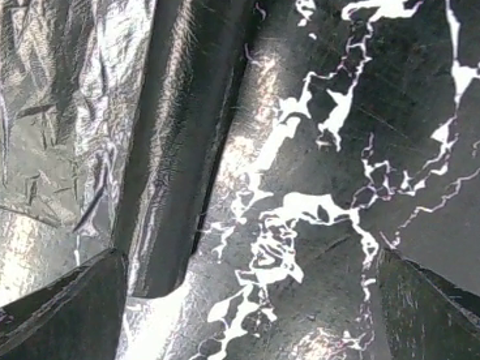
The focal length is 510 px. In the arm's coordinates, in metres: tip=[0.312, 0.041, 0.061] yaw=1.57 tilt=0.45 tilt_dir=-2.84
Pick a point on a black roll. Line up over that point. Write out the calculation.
Black roll: pixel (180, 153)
Where the gripper would land: (275, 188)
Error right in the image ≈ -0.035 m
Error up in the image ≈ 0.015 m
Image right, in the arm's axes = (cos(yaw), sin(yaw)) = (cos(1.57), sin(1.57)) = (0.001, 1.000)
Image up, in the arm's axes = (-sin(yaw), cos(yaw)) = (-1.000, 0.001)
Move = error right · image right + error up · image up = -0.035 · (0.001, 1.000) + 0.015 · (-1.000, 0.001) = (-0.015, -0.035) m
New position = tip + move = (0.312, 0.041) + (-0.015, -0.035) = (0.297, 0.006) m
Distance to move = √((-0.015)² + (-0.035)²) = 0.038 m
Lined up before moving (within 0.02 m)? 0.038 ≥ 0.02, so no
